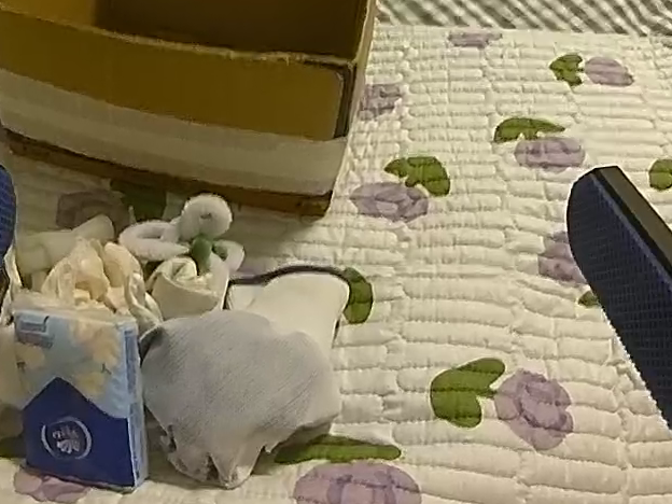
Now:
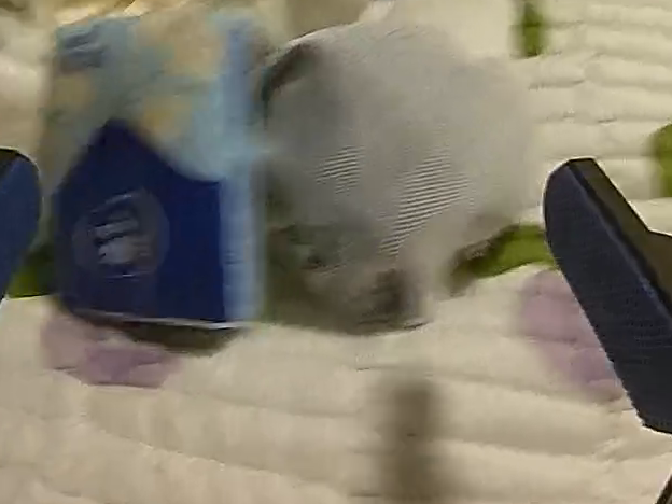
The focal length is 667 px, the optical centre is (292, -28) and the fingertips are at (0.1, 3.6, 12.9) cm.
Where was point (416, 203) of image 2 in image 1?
[223, 418]
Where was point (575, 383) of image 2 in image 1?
out of view
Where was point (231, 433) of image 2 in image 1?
out of view
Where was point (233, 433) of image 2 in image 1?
out of view
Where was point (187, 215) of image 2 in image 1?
[106, 432]
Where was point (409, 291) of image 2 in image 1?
[223, 467]
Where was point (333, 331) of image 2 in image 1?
[180, 486]
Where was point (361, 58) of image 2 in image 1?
[193, 336]
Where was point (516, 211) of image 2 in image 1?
[307, 427]
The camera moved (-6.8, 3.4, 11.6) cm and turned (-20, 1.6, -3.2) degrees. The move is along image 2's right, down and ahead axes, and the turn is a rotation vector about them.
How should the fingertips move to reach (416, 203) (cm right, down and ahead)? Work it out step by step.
Match in image 1: (223, 418)
Lens distortion: too large to triangulate
Depth by eye ≈ 13.8 cm
Right of the camera ≈ 2.7 cm
Down from the camera ≈ 5.1 cm
Offset = (right, down, depth) − fingertips = (2.7, 5.1, 13.8) − (0.1, 3.6, 12.9) = (2.6, 1.5, 0.9) cm
Would closing now pinch that exact spot? maybe
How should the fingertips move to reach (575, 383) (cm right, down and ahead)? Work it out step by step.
Match in image 1: out of view, so can't triangulate
Depth by eye ≈ 12.5 cm
Right of the camera ≈ 6.7 cm
Down from the camera ≈ 9.8 cm
Offset = (right, down, depth) − fingertips = (6.7, 9.8, 12.5) − (0.1, 3.6, 12.9) = (6.6, 6.2, -0.4) cm
Would closing now pinch that exact spot? no
